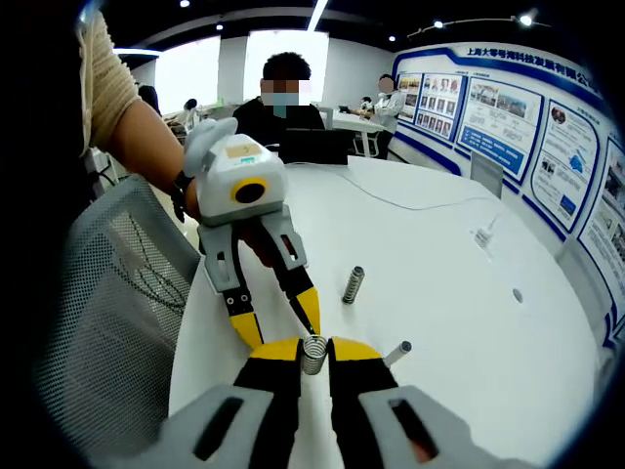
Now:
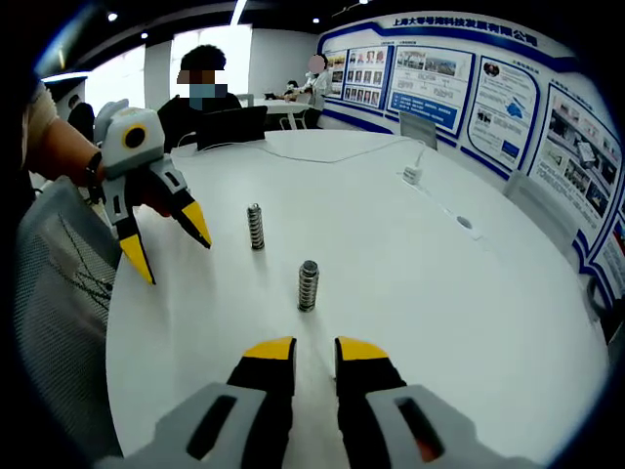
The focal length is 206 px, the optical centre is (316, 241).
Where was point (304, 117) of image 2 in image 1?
[377, 138]
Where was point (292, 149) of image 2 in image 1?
[375, 184]
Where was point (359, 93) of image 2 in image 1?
[432, 121]
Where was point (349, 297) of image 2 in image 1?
[417, 362]
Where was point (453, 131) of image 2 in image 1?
[518, 177]
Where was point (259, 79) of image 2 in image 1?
[334, 90]
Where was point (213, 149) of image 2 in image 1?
[297, 167]
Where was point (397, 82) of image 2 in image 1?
[469, 116]
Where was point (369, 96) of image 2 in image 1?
[441, 125]
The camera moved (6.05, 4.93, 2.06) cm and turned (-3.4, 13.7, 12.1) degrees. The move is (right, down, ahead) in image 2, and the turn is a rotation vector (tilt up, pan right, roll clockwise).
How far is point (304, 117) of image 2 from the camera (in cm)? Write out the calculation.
In image 1: (377, 138)
Lens distortion: too large to triangulate
Depth by eye ≈ 209.9 cm
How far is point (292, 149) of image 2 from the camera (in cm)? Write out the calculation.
In image 1: (375, 184)
Lens distortion: too large to triangulate
Depth by eye ≈ 53.5 cm
